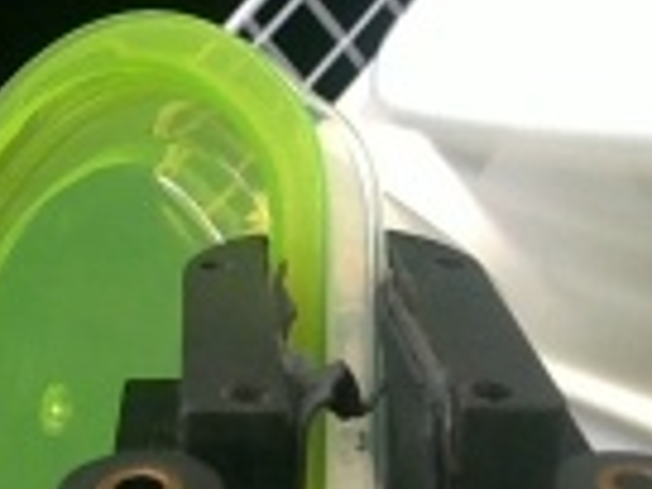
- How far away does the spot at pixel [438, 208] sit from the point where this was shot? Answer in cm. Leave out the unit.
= 30.8
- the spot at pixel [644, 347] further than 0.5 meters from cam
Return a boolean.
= false
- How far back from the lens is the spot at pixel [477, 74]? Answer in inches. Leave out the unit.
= 8.3
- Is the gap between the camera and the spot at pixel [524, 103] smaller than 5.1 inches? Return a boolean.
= false
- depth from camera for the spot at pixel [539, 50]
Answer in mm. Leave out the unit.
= 203
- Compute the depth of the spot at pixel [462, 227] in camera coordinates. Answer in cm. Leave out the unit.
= 29.3
